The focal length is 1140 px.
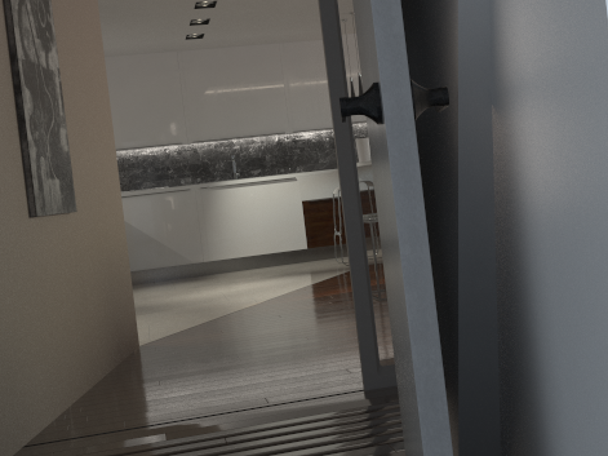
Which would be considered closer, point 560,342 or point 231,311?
point 560,342

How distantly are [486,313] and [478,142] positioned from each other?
37cm

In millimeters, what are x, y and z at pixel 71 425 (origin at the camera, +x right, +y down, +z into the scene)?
(-928, 797, 4808)

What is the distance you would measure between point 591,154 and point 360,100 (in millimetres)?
580

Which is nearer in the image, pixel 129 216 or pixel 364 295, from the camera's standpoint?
pixel 364 295

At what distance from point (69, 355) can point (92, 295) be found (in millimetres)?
668

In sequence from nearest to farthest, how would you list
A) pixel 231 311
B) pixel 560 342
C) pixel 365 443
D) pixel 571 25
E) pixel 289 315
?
pixel 571 25 → pixel 560 342 → pixel 365 443 → pixel 289 315 → pixel 231 311

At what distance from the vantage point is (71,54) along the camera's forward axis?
6.15 m

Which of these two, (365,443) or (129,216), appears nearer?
(365,443)

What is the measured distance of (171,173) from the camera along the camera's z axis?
1325cm

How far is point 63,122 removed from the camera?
5.66m

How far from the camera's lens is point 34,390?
4.74m

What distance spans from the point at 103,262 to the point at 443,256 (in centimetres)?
447

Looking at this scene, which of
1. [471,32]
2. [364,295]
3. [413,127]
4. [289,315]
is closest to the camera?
[413,127]

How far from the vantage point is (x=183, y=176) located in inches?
523

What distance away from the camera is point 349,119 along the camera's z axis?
15.2ft

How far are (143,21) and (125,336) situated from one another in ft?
15.0

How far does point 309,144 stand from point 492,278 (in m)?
11.5

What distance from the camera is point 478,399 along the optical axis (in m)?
2.15

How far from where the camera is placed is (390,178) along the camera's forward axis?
61.6 inches

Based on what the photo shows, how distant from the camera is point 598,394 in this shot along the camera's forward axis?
3.84 feet

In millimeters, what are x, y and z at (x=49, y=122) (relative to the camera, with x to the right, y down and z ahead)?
(-1145, -486, 5378)

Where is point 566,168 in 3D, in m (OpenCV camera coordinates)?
(0.28, -0.06, 1.20)
